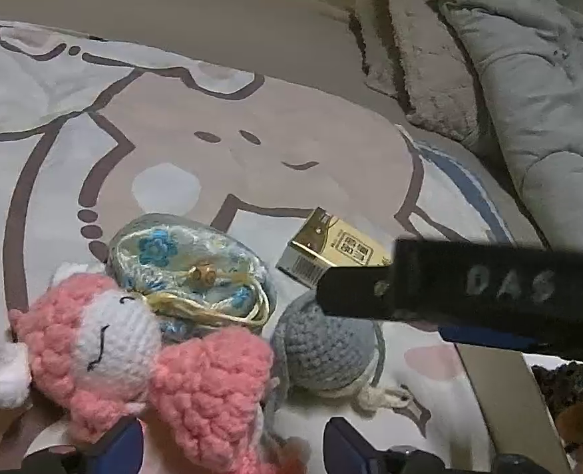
- Camera-to-point (187,134) range, in cm? Roughly is fine.
- 39 cm
- What's the distance to point (101,166) from the camera position, in cm? Roughly is fine.
- 31 cm
- What's the range from the camera to point (34,293), in cm? Roughly is fine.
- 21 cm
- Compare point (291,30) with point (11,178): which one is closer to the camera?
- point (11,178)
- Can you measure point (506,357) to point (147,222), in cm? Roughly is fine.
- 21 cm
